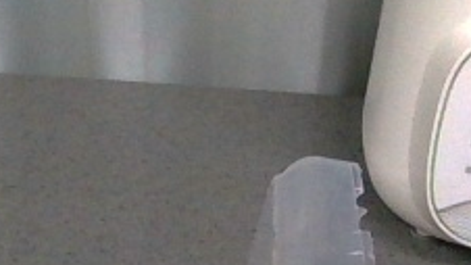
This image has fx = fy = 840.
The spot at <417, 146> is 77 millimeters above the table.
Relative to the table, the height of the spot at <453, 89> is 117 millimeters.
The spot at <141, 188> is 0 millimeters above the table.
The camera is 265 millimeters above the table.
